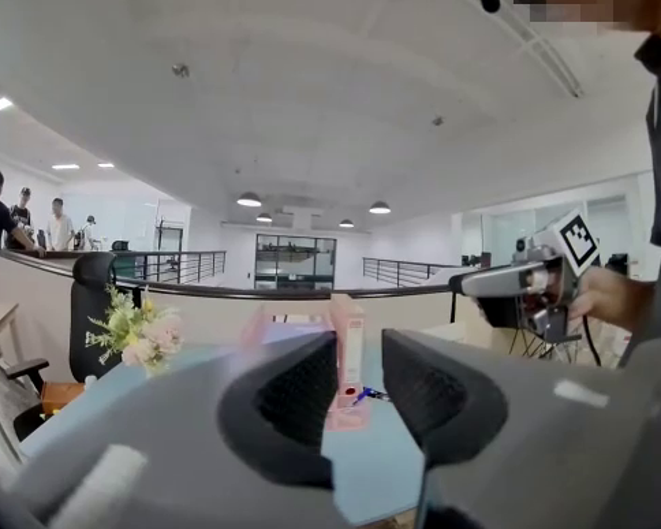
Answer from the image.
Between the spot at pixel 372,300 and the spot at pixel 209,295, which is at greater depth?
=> the spot at pixel 372,300
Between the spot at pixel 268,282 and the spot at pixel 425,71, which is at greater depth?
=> the spot at pixel 268,282
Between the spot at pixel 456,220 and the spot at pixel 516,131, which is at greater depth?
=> the spot at pixel 456,220
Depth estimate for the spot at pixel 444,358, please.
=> 0.07 metres
